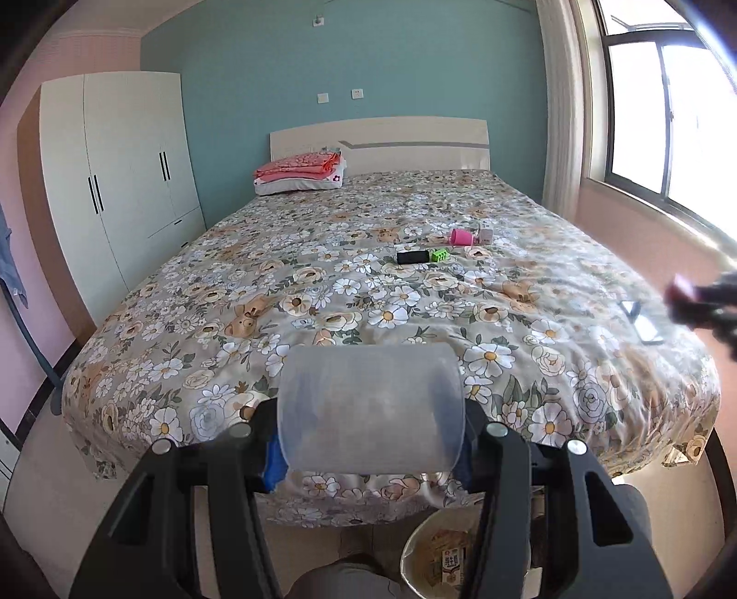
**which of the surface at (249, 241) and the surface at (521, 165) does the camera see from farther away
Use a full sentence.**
For the surface at (249, 241) versus the surface at (521, 165), the deeper object is the surface at (521, 165).

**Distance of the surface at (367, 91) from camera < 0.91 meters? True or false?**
false

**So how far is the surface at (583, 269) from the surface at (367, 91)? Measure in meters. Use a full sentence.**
As the crow flies, the surface at (583, 269) to the surface at (367, 91) is 2.04 meters.

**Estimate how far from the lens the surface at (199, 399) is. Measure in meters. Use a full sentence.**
Measured from the camera, the surface at (199, 399) is 0.38 meters away.

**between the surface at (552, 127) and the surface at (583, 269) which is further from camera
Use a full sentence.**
Of the pair the surface at (552, 127) and the surface at (583, 269), the one farther out is the surface at (552, 127).

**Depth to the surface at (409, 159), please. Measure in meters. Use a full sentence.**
The estimated depth of the surface at (409, 159) from the camera is 1.98 meters.

